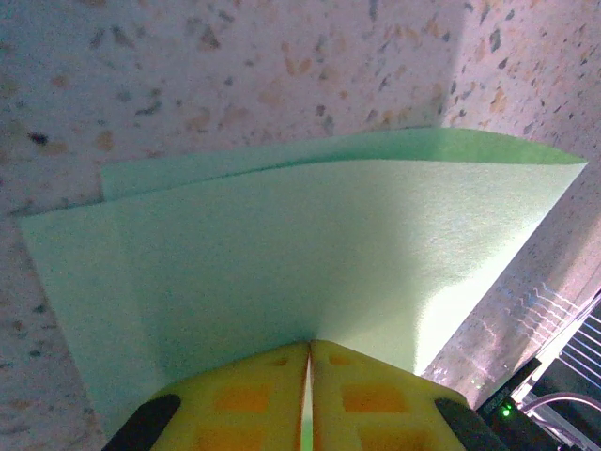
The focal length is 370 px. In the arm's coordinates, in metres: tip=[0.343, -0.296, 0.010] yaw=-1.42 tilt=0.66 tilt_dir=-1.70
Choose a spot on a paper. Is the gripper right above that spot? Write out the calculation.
Paper: pixel (370, 256)
Going straight down, the gripper lands at: (304, 357)
Error right in the image ≈ 0.014 m
Error up in the image ≈ 0.030 m
Image right, in the arm's axes = (cos(yaw), sin(yaw)) = (cos(-1.42), sin(-1.42)) = (0.150, -0.989)
Image up, in the arm's axes = (-sin(yaw), cos(yaw)) = (0.989, 0.150)
Move = error right × image right + error up × image up = 0.014 × (0.150, -0.989) + 0.030 × (0.989, 0.150) = (0.032, -0.009) m
Goal = tip + move = (0.343, -0.296) + (0.032, -0.009) = (0.375, -0.305) m
Length of the move = √(0.032² + (-0.009)²) = 0.033 m
Lined up (within 0.02 m)? 0.033 ≥ 0.02, so no
